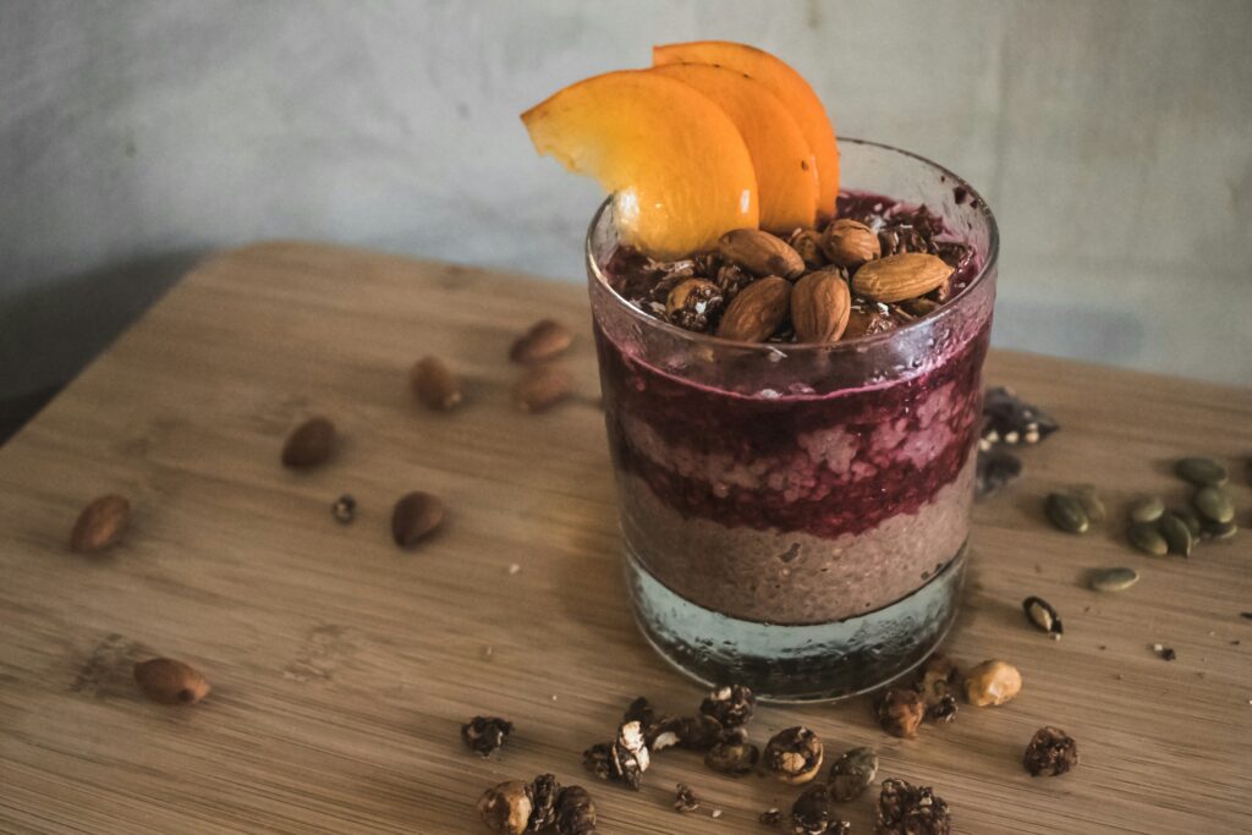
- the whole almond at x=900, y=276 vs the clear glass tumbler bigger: the clear glass tumbler
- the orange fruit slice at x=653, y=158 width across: 3.1cm
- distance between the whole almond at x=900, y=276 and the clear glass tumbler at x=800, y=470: 4.1cm
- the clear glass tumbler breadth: 7.5cm
